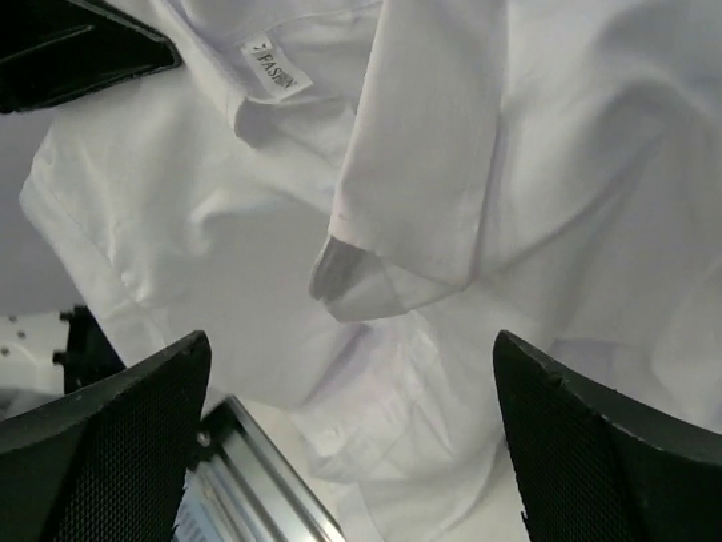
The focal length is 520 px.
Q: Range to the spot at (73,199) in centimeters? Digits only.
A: 28.5
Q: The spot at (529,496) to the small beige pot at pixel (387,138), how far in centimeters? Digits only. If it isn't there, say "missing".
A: missing
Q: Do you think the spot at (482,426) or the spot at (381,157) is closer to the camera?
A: spot at (381,157)
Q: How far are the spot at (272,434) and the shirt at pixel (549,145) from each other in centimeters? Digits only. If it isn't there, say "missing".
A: 40.9
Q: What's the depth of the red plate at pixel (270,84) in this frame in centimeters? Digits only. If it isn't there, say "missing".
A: missing
